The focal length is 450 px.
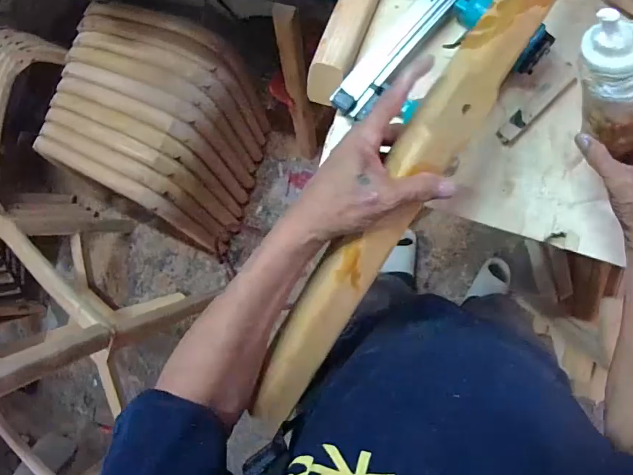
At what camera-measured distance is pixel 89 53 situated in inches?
39.87

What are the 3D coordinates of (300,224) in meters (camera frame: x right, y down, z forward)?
(-0.013, -0.010, 0.367)

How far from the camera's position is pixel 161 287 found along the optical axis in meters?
1.51

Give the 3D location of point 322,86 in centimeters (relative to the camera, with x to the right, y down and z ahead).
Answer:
(0.1, -17.7, 51.0)

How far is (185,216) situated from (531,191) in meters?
0.85

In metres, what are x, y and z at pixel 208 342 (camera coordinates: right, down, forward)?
(-0.096, 0.089, 0.374)

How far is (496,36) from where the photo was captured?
1.139 feet

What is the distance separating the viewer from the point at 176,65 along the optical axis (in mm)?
962

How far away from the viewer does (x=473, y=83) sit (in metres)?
0.36

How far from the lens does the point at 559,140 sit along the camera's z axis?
470mm

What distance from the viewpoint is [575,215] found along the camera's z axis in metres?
0.47

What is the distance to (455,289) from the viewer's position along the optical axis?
1284 millimetres

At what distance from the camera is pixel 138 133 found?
0.97 meters
